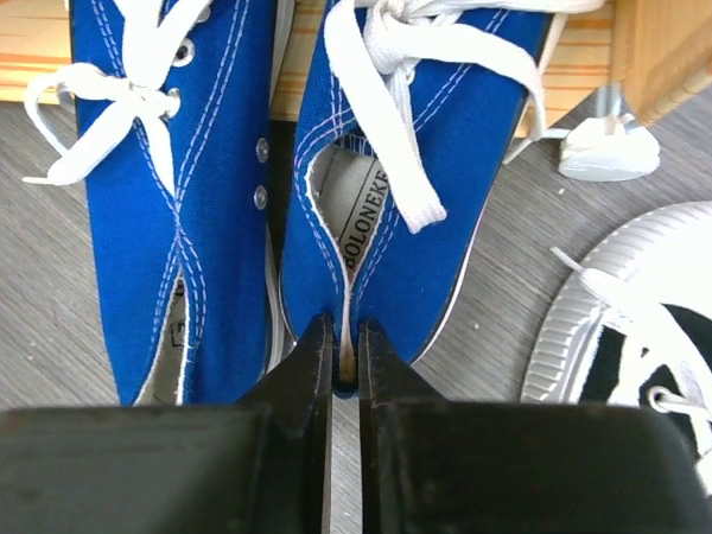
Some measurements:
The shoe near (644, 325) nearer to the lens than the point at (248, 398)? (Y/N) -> N
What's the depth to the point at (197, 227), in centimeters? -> 14.2
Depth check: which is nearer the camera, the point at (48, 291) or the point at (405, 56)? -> point at (405, 56)
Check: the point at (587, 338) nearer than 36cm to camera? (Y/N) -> Y
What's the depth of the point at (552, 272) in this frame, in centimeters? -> 20.2
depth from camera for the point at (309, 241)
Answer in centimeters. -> 13.6
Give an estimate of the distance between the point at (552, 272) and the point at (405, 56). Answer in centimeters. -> 11.2
